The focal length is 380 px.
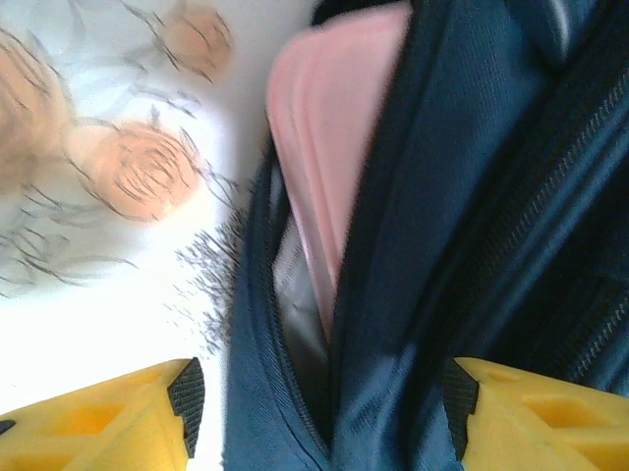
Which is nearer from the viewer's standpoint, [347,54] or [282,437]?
[347,54]

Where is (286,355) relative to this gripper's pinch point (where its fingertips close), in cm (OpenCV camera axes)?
(-1.2, 0.5, 3.3)

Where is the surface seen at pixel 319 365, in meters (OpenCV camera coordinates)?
(0.001, 0.050, 0.146)

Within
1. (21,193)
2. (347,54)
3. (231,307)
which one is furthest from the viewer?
(231,307)

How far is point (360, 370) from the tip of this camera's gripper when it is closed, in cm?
3.1

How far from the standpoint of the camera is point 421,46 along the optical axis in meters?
0.110

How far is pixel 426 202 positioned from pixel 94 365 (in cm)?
11.1

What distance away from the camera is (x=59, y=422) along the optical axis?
0.214ft

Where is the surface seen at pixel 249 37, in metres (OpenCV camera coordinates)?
(-0.020, -0.059, 0.112)

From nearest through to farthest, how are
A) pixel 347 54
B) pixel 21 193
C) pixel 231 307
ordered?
pixel 21 193, pixel 347 54, pixel 231 307

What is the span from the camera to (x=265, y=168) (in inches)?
4.81

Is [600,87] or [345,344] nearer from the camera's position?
[600,87]

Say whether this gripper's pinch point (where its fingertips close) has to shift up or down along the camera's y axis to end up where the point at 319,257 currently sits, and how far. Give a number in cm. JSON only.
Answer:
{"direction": "up", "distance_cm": 2.7}

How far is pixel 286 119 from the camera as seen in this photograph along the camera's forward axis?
0.379 feet

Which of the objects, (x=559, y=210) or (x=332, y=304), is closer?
(x=559, y=210)

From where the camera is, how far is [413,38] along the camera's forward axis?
110 mm

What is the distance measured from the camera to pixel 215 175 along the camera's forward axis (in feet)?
0.388

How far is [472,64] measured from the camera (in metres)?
0.108

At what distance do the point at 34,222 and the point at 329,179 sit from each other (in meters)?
0.079

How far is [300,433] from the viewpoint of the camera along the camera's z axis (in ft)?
0.438

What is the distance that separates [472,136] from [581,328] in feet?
0.194

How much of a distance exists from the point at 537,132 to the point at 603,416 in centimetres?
7.6

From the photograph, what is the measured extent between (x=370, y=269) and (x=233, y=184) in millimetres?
51

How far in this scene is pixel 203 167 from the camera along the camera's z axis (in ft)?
0.379

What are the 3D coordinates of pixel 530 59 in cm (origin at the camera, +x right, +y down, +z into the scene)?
(6.2, -5.1, 11.0)

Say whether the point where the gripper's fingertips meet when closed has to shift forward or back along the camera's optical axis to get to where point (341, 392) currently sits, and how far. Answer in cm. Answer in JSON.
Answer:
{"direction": "forward", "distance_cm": 3.0}

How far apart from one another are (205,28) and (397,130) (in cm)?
6.1
